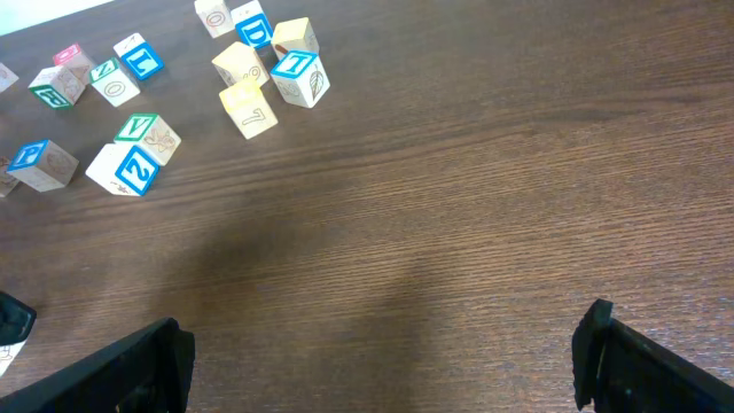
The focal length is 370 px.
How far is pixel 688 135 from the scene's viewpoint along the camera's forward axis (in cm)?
21.1

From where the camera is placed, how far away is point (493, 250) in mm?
203

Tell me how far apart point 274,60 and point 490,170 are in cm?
24.0

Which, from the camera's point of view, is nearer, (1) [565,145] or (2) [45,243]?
(1) [565,145]

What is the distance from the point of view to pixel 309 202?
9.91 inches

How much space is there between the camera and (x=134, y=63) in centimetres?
38.5

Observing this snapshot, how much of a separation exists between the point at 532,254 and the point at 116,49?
43.7 centimetres

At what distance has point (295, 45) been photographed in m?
0.32

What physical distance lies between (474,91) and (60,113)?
436 millimetres

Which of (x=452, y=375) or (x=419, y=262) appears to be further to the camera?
(x=419, y=262)

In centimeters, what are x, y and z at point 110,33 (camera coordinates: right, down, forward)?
(-33.6, -22.9, 48.9)

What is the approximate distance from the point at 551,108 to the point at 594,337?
7.86 inches

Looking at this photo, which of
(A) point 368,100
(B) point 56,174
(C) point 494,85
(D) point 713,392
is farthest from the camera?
(B) point 56,174

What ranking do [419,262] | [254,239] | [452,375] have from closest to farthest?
[452,375] → [419,262] → [254,239]

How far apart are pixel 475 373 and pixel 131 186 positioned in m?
0.28

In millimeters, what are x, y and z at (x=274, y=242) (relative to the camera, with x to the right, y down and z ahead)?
(-58, 24, 241)

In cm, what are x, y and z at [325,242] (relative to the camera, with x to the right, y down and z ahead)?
(-2.4, 2.3, 23.2)

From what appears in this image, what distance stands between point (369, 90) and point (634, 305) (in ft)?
0.74

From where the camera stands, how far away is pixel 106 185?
0.945 ft

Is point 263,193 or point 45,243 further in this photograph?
point 45,243

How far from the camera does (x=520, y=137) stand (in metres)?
0.24

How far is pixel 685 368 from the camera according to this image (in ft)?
0.22

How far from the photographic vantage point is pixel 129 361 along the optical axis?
0.230 ft
